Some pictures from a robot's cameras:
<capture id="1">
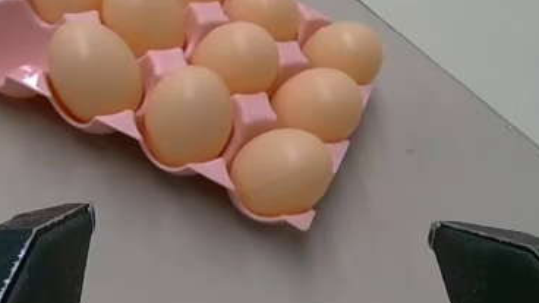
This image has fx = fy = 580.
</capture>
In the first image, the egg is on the left.
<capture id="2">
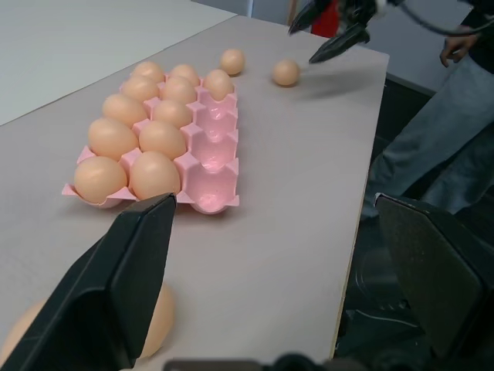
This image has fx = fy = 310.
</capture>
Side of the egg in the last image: left.
